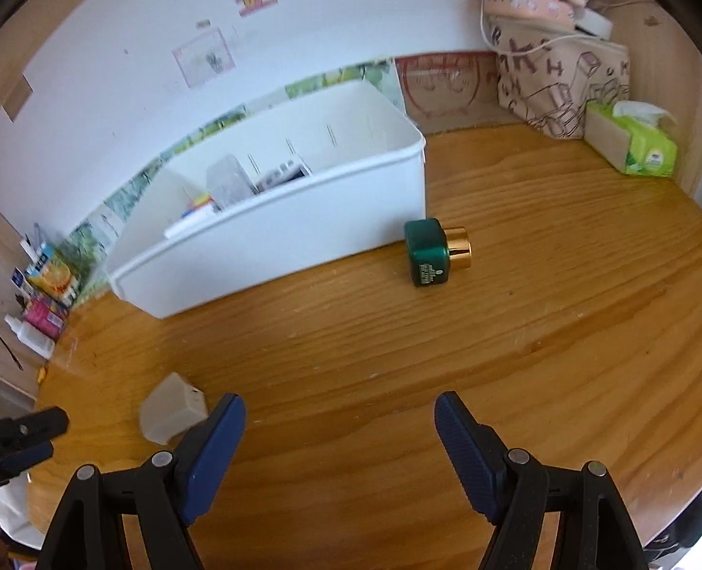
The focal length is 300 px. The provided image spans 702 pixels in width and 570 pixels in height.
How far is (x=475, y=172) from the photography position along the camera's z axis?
27.8 centimetres

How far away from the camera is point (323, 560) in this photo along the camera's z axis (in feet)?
0.374

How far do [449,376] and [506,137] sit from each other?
0.317 m

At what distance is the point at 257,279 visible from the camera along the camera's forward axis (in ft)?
0.809

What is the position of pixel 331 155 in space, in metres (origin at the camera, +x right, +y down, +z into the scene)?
(-0.024, -0.172, 0.367)

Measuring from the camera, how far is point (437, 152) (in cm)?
31.6

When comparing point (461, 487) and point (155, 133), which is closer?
point (461, 487)

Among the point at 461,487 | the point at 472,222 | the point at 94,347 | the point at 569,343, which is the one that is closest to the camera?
the point at 461,487

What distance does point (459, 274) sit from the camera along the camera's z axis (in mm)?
208

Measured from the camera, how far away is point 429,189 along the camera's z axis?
0.902 ft

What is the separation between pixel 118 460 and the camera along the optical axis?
181 mm

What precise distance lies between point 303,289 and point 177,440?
0.535 ft

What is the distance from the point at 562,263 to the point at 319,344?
0.643ft

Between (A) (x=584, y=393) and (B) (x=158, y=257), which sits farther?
(B) (x=158, y=257)

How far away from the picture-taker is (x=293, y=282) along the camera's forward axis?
24.7 cm

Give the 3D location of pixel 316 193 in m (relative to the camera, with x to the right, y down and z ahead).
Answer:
(-0.022, -0.060, 0.187)

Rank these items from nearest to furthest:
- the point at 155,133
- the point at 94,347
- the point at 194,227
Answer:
the point at 194,227 → the point at 94,347 → the point at 155,133

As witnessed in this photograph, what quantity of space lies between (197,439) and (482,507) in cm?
8.7

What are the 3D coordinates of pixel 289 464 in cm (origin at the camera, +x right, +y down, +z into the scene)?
(-3.7, 10.9, 15.6)

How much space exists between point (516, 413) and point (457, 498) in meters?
0.058

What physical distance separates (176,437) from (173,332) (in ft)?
0.363

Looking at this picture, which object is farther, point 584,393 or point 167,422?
point 167,422

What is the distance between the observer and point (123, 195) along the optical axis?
1.242 feet
